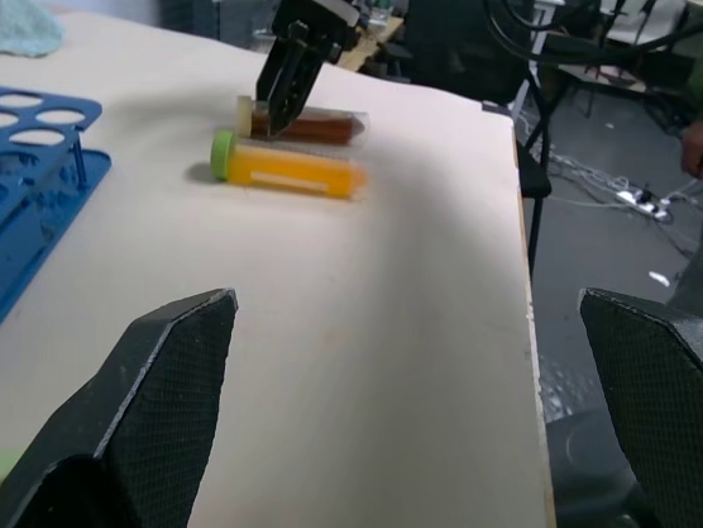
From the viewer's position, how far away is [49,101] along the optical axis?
32.8 centimetres

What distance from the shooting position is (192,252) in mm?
287

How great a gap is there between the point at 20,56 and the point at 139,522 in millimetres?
609

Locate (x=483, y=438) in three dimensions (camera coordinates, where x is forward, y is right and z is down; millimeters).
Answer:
(208, 56, 74)

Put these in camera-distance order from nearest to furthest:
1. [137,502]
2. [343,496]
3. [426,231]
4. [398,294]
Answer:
[137,502], [343,496], [398,294], [426,231]

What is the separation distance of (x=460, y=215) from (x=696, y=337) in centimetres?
30.8

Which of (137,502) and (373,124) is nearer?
(137,502)

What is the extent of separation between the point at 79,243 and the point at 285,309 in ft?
0.415

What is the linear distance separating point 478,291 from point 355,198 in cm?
12.1

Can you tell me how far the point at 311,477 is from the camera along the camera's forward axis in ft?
0.597

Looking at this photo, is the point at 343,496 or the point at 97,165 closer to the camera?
the point at 343,496

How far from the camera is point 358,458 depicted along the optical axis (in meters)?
0.191

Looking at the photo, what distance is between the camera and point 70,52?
551mm

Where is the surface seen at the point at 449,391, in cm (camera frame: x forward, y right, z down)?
(22.7, 4.5, 5.8)

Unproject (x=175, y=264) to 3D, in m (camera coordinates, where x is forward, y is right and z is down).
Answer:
(0.277, -0.097, 0.000)

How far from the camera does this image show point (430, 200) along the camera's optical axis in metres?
0.386

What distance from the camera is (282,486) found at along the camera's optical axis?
0.583 ft

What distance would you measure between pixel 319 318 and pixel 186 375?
0.588 ft

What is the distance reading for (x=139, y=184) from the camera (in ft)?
1.122

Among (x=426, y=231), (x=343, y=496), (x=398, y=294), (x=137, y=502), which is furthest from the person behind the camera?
(x=426, y=231)

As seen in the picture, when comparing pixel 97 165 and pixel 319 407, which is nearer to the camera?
pixel 319 407

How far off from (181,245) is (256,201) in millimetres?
69

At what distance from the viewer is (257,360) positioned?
226 millimetres
